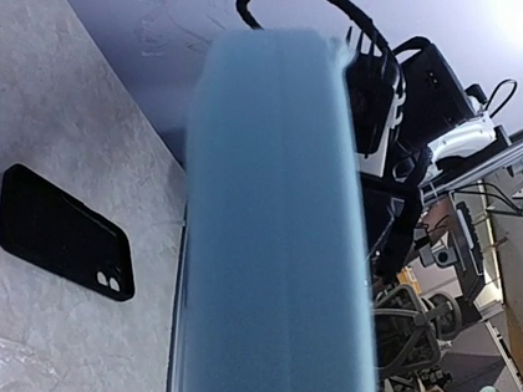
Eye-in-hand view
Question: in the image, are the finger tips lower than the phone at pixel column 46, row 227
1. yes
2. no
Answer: 1

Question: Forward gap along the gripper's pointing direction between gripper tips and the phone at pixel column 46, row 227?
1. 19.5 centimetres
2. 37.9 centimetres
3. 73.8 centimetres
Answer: 1

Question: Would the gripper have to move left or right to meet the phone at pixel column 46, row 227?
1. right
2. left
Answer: 2

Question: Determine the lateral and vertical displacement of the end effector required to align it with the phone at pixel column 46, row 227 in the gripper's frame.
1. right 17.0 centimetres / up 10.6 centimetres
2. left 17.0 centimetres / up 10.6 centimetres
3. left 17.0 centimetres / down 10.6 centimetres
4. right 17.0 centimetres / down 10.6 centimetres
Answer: 3

